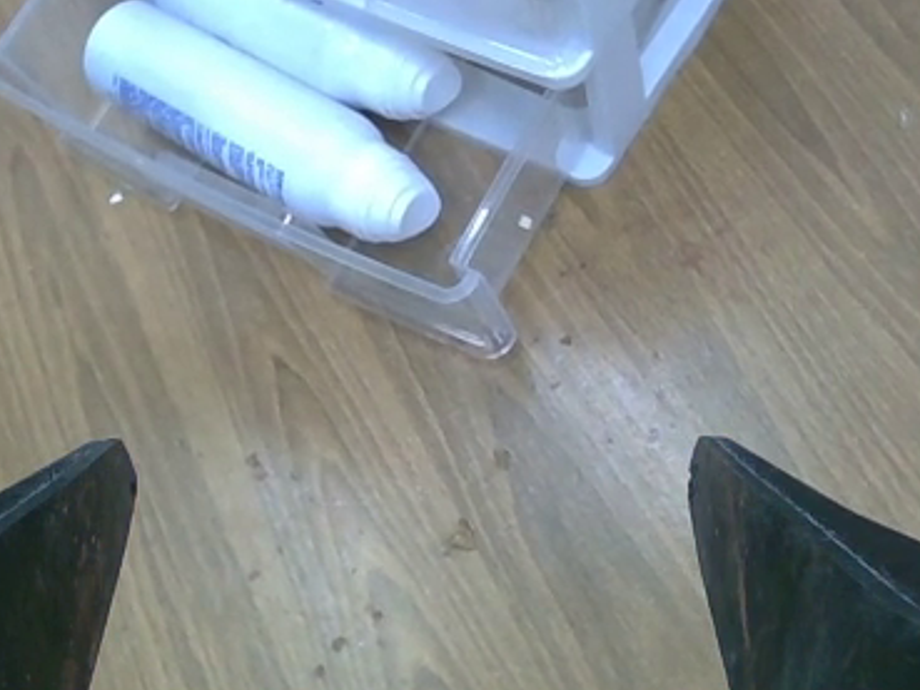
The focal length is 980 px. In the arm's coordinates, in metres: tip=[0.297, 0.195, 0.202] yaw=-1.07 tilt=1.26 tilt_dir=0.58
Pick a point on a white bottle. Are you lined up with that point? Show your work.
White bottle: pixel (275, 135)
Going straight down, the gripper lands at: (560, 598)
Error right in the image ≈ -0.086 m
Error up in the image ≈ 0.157 m
Image right, in the arm's axes = (cos(yaw), sin(yaw)) = (cos(-1.07), sin(-1.07)) = (0.480, -0.877)
Image up, in the arm's axes = (-sin(yaw), cos(yaw)) = (0.877, 0.480)
Move = error right * image right + error up * image up = -0.086 * (0.480, -0.877) + 0.157 * (0.877, 0.480) = (0.096, 0.151) m
Goal = tip + move = (0.297, 0.195) + (0.096, 0.151) = (0.393, 0.346) m
Distance to move = sqrt(0.096^2 + 0.151^2) = 0.179 m
Lined up (within 0.02 m)? 0.179 >= 0.02, so no
